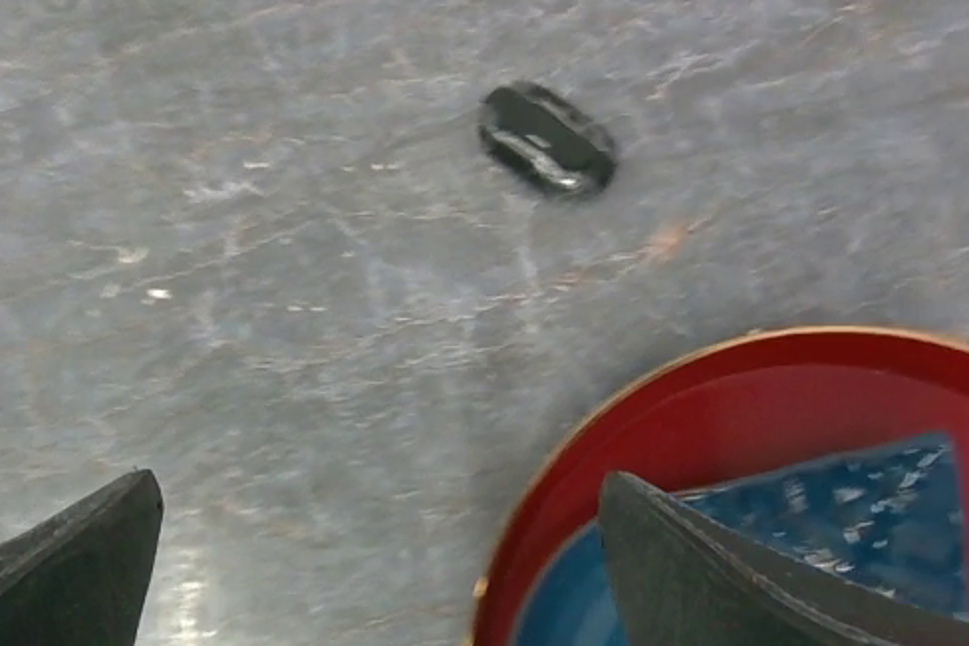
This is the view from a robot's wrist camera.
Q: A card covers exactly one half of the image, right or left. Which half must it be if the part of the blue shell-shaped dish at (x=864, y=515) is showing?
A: left
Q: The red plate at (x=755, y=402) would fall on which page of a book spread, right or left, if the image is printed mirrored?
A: left
